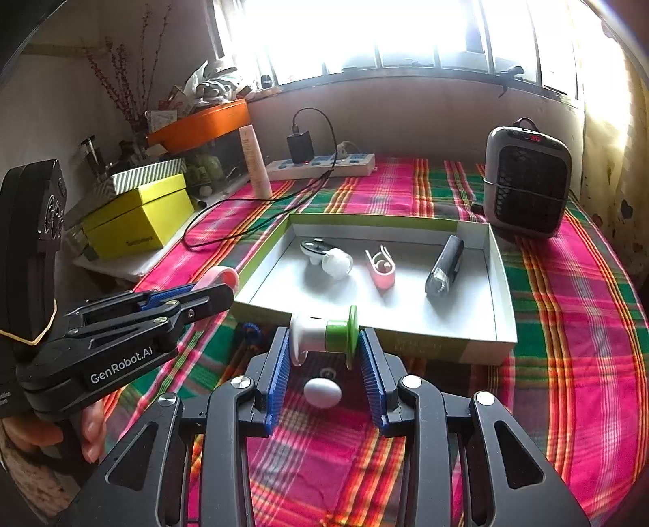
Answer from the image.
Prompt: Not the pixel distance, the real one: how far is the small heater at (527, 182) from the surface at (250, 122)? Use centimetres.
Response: 67.8 centimetres

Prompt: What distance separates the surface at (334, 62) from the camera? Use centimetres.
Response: 45.9 centimetres

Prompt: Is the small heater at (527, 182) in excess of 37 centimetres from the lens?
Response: no

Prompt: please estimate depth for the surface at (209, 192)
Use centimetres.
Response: 56.7 centimetres

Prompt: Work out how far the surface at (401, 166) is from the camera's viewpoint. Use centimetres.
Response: 46.8 centimetres

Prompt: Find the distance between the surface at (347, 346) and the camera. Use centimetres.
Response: 10.9 centimetres

